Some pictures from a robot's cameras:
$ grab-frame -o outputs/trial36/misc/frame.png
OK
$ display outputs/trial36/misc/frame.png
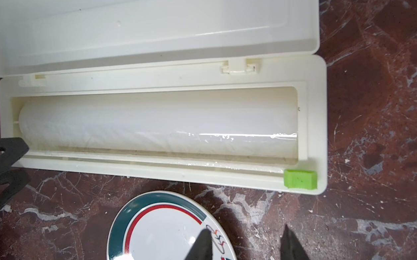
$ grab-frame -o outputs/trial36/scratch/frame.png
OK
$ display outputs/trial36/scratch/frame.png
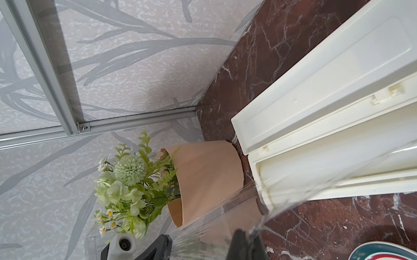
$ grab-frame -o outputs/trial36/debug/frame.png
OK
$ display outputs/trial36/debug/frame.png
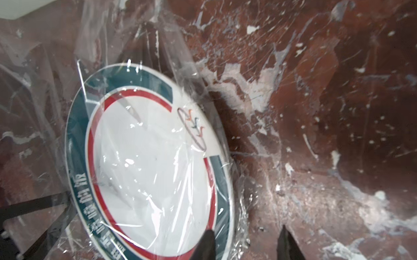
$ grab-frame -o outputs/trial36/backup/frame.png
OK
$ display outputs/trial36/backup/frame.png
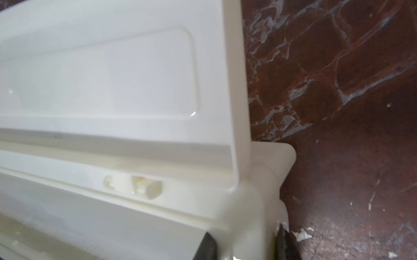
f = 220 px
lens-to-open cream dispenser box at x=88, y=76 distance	10.3 cm
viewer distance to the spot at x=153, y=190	9.6 cm
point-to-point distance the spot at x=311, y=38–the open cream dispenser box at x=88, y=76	11.9 cm
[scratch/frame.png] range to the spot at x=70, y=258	70.5 cm
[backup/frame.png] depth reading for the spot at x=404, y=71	10.1 cm
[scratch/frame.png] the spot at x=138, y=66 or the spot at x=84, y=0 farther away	the spot at x=138, y=66
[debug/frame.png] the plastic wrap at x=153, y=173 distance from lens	20.1 cm
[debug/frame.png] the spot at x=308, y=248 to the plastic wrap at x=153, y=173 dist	13.0 cm
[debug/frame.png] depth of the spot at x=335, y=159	12.3 cm
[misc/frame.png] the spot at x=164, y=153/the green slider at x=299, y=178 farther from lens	the spot at x=164, y=153
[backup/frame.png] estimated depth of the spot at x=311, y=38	12.4 cm
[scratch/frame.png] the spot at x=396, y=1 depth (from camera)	15.8 cm
